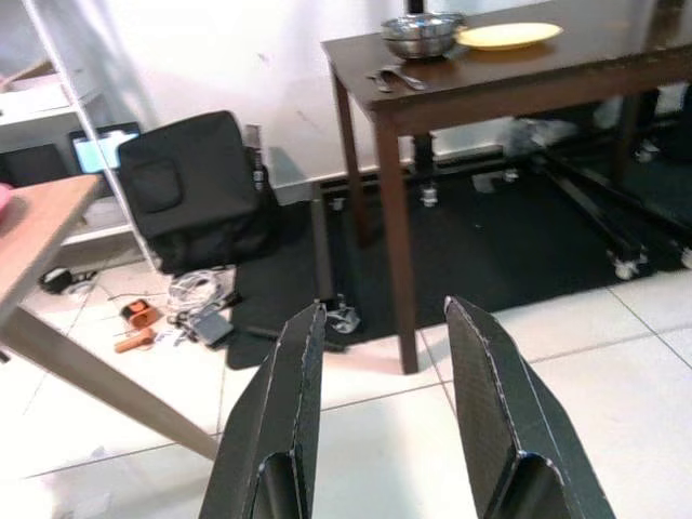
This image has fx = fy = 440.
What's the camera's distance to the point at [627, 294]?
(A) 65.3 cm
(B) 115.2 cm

(B) 115.2 cm

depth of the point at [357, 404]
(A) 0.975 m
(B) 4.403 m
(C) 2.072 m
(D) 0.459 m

(A) 0.975 m

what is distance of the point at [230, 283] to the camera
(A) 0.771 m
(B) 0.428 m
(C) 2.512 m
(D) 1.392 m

(D) 1.392 m

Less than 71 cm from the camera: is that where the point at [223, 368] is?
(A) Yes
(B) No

(B) No

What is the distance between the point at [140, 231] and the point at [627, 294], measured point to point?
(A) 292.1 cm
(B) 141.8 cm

(B) 141.8 cm

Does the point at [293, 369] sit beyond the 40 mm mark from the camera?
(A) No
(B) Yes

(B) Yes

